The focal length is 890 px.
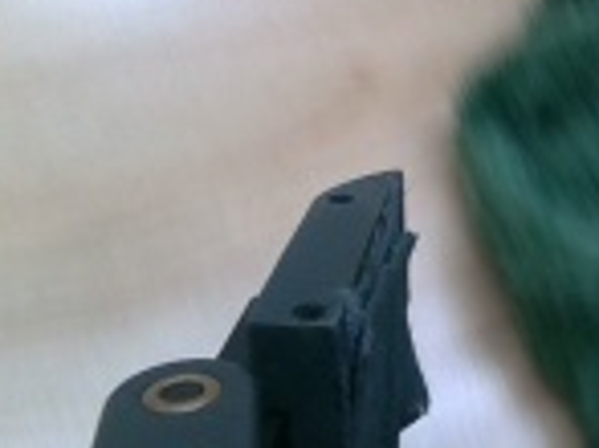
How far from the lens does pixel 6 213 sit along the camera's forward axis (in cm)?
14.1

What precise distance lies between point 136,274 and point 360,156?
42 mm

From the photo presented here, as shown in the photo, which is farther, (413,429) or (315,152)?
(315,152)

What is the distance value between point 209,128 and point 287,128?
1.3cm

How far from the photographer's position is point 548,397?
13.6 cm

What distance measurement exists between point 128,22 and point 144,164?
29 millimetres

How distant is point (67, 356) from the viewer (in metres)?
0.131

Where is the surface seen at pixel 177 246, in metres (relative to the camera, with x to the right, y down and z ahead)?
(-0.018, 0.003, 0.141)

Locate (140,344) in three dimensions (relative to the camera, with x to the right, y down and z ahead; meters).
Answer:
(-0.022, 0.017, 0.133)

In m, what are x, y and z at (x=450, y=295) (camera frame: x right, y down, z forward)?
(0.025, 0.012, 0.142)

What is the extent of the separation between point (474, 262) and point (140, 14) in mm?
72

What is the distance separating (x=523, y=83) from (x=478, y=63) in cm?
2.8

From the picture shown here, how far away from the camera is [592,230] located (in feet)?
0.407

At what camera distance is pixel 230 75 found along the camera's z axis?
159 millimetres

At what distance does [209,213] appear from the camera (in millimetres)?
145

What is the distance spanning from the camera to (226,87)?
15.8cm

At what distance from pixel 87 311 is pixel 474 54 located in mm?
85

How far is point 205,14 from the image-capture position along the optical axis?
0.165m

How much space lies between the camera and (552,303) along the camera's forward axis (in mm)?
121
